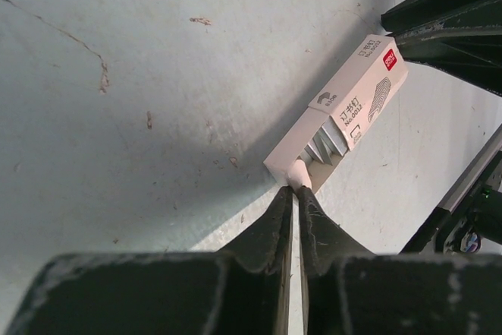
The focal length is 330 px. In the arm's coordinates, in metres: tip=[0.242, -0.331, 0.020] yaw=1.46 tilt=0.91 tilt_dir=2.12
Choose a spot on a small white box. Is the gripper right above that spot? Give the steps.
Small white box: at (351, 101)
Going straight down, the gripper lands at: (276, 183)
Error right in the image ≈ 0.031 m
Error up in the image ≈ 0.038 m
Image right, in the arm's axes = (cos(yaw), sin(yaw)) = (cos(1.46), sin(1.46)) = (0.111, 0.994)
Image up, in the arm's axes = (-sin(yaw), cos(yaw)) = (-0.994, 0.111)
Move = error right · image right + error up · image up = 0.031 · (0.111, 0.994) + 0.038 · (-0.994, 0.111) = (-0.034, 0.035) m
Target = tip + move = (0.242, -0.331) + (-0.034, 0.035) = (0.208, -0.296) m
Length of the move = √((-0.034)² + 0.035²) = 0.049 m
Lined up (within 0.02 m)? 0.049 ≥ 0.02, so no
